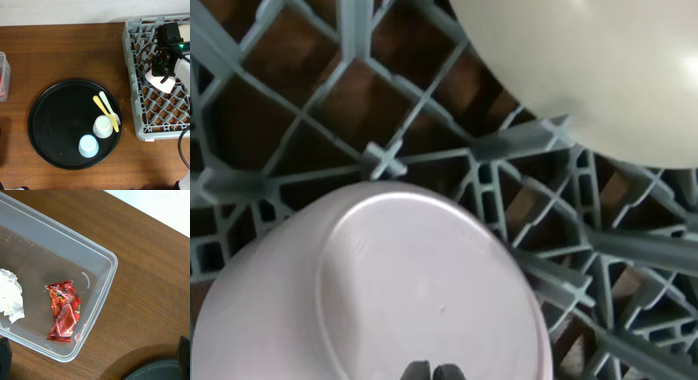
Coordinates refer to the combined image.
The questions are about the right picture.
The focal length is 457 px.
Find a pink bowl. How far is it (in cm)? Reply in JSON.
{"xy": [367, 320], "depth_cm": 11.8}
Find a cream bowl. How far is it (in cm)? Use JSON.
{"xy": [661, 52], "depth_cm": 13.9}
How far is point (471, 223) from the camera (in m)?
0.149
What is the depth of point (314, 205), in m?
0.129
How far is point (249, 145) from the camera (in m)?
0.197
